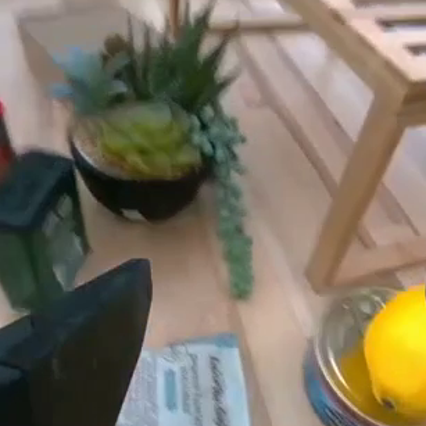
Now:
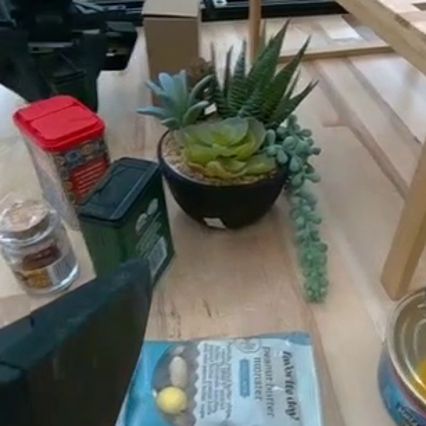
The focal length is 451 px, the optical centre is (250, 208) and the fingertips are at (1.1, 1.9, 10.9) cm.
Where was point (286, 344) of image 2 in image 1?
[213, 349]
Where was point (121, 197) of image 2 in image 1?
[27, 199]
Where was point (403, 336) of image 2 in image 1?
[328, 333]
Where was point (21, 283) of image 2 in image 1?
out of view
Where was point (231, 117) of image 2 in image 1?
[151, 102]
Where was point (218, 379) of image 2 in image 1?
[144, 395]
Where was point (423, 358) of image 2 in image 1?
[346, 356]
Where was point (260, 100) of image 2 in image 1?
[183, 85]
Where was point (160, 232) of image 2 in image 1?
[73, 231]
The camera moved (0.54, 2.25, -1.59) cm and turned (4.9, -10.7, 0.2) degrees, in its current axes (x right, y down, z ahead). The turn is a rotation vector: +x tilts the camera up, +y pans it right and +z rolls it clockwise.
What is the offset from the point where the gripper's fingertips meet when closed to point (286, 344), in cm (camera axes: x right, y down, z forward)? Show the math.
Match in image 1: (213, 349)
Lens distortion: small
With the camera's turn undone = (213, 349) rotated by (-4.9, 10.7, -0.2) degrees = (298, 393)
Shift in y = 393 - 344 = 49 px
Pixels from centre = 393 - 208 = 185 px
Depth = (focal length * move down - pixels from centre * move ahead) / shift = (451 * 2.25 - 185 * (-1.59)) / 49 = (1014.75 - (-294.15)) / 49 = 1308.9 / 49 = 26.7 cm
Right of the camera = (x - centre x) * depth / focal length = (286 - 250) * 26.7 / 451 = 2.1 cm
Down from the camera = (y - centre y) * depth / focal length = (344 - 208) * 26.7 / 451 = 8.1 cm
From the fingertips = (right, down, depth) - fingertips = (2.1, 8.1, 26.7) - (1.1, 1.9, 10.9) = (1.0, 6.2, 15.8) cm
Between the fingers? no
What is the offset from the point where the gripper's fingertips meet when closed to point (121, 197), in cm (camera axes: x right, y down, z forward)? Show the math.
Match in image 1: (27, 199)
Lens distortion: small
With the camera's turn undone = (27, 199) rotated by (-4.9, 10.7, -0.2) degrees = (124, 238)
Shift in y = 238 - 197 = 41 px
Pixels from centre = 238 - 208 = 30 px
Depth = (focal length * move down - pixels from centre * move ahead) / shift = (451 * 2.25 - 30 * (-1.59)) / 41 = (1014.75 - (-47.7)) / 41 = 1062.45 / 41 = 25.9 cm
Right of the camera = (x - centre x) * depth / focal length = (121 - 250) * 25.9 / 451 = -7.4 cm
Down from the camera = (y - centre y) * depth / focal length = (197 - 208) * 25.9 / 451 = -0.6 cm
From the fingertips = (right, down, depth) - fingertips = (-7.4, -0.6, 25.9) - (1.1, 1.9, 10.9) = (-8.5, -2.5, 15.0) cm
Between the fingers? no
